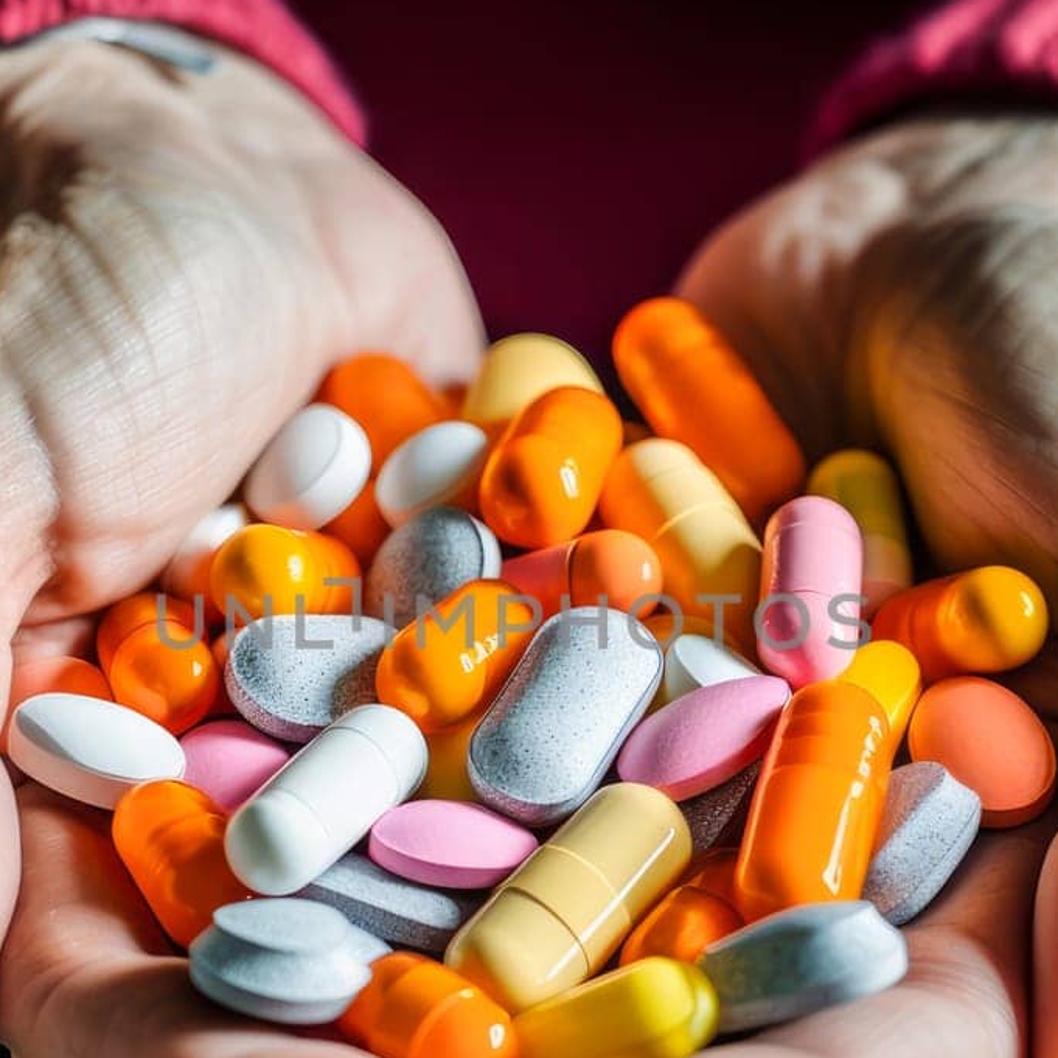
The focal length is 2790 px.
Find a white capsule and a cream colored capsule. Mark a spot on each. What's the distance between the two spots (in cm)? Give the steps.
White capsule: pixel (325, 797), depth ≈ 24.9 cm
Cream colored capsule: pixel (574, 897), depth ≈ 24.5 cm
Difference across the image ≈ 2.4 cm
Depth difference = 24.9 - 24.5 = 0.4 cm
Total distance = √(difference across the image² + depth difference²) = √(2.4² + 0.4²) = 2.4 cm
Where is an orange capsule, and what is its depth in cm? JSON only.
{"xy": [814, 800], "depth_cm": 24.5}
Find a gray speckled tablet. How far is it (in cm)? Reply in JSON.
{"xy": [564, 713], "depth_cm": 26.1}
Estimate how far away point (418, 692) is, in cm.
26.8
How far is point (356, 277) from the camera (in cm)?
32.3
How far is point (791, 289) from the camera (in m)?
0.324
